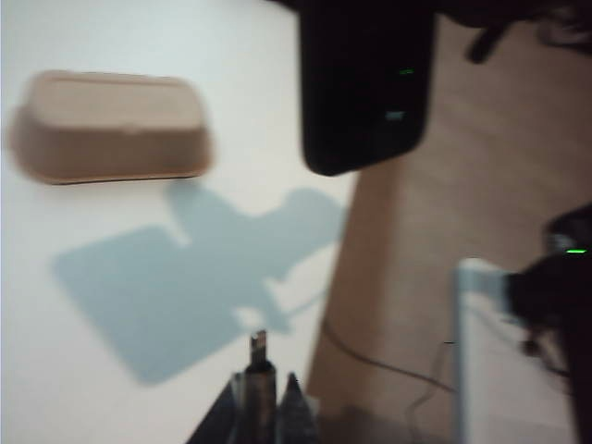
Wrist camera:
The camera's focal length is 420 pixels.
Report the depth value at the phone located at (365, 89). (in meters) From the lens, the phone located at (365, 89) is about 0.185 m away.
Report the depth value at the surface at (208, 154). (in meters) From the lens, the surface at (208, 154) is about 0.454 m away.
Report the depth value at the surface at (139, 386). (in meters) From the lens, the surface at (139, 386) is about 0.304 m away.
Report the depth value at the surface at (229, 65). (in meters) From the lens, the surface at (229, 65) is about 0.574 m away.
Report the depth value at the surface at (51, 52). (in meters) From the lens, the surface at (51, 52) is about 0.462 m away.
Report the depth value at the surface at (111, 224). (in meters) From the lens, the surface at (111, 224) is about 0.370 m away.
